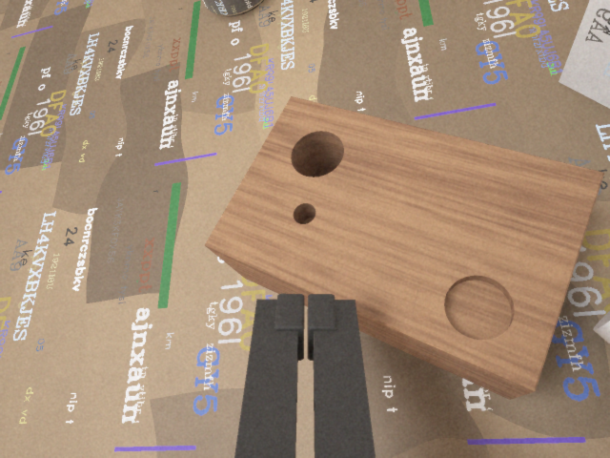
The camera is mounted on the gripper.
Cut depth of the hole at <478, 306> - 0.5 centimeters
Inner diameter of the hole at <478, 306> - 2.2 centimeters
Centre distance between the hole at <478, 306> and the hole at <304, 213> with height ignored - 7.2 centimeters
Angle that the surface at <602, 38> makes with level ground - 90°
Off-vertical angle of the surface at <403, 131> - 90°
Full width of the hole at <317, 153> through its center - 2.3 centimeters
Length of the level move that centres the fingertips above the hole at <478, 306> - 5.5 centimeters
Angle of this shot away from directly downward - 28°
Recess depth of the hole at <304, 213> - 1.3 centimeters
